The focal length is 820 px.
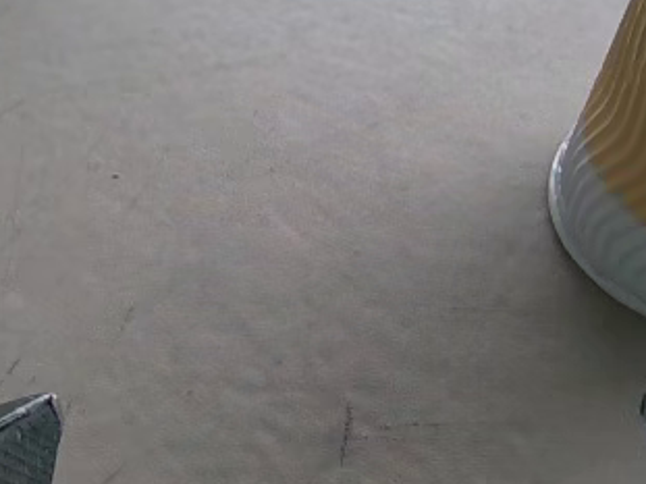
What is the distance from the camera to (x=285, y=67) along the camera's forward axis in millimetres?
210

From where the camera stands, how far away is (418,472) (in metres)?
0.14

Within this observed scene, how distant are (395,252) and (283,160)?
0.119 ft

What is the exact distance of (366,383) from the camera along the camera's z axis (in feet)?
0.49

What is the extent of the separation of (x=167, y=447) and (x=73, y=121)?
0.09 meters

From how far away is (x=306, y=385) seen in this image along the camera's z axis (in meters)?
0.15

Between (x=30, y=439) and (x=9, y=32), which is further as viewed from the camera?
(x=9, y=32)

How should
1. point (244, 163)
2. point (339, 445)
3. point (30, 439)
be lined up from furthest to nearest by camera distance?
1. point (244, 163)
2. point (339, 445)
3. point (30, 439)

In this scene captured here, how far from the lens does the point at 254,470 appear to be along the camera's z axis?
0.456 feet

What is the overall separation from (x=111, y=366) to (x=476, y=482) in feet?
0.23

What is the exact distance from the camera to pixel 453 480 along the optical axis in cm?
13.7

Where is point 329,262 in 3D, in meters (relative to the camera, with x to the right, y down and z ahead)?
(0.001, 0.005, 0.169)

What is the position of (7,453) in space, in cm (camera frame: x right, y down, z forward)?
(-3.3, 2.2, 8.1)

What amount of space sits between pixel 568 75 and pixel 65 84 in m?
0.12

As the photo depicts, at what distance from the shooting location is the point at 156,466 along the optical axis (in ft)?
0.46

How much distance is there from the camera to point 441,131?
19.3 centimetres

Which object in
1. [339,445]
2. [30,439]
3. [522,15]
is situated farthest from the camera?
[522,15]

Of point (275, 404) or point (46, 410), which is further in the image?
point (275, 404)

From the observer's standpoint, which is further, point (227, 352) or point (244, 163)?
point (244, 163)

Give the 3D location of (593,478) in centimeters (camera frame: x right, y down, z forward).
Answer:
(4.5, 4.0, 13.6)

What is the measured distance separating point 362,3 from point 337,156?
58 mm

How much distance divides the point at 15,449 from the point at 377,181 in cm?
11.5

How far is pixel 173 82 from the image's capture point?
208 millimetres
